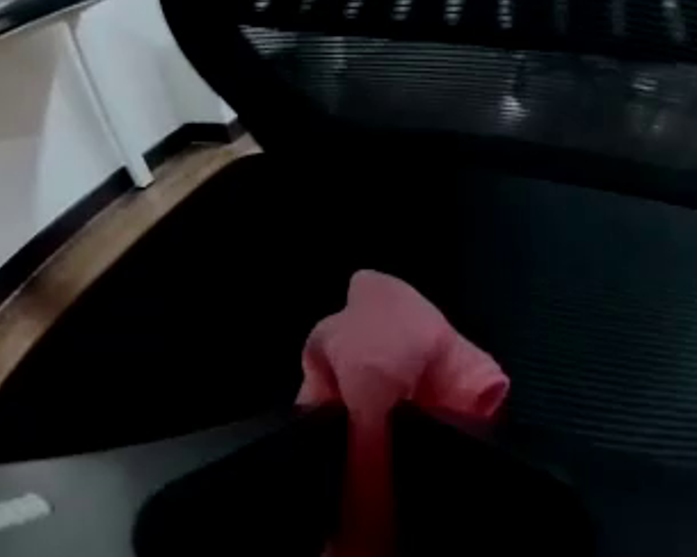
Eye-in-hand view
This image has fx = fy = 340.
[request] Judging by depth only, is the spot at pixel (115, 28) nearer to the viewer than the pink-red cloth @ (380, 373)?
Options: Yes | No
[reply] No
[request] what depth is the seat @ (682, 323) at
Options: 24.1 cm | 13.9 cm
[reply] 13.9 cm
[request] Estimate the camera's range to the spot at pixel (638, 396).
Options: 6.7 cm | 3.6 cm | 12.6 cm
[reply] 12.6 cm
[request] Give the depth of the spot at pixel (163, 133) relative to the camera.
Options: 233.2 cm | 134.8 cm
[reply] 134.8 cm
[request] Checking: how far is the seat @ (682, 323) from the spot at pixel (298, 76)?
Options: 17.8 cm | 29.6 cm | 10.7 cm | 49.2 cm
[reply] 29.6 cm
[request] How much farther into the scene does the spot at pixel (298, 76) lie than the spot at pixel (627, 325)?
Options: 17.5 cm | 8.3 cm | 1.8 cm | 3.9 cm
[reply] 8.3 cm
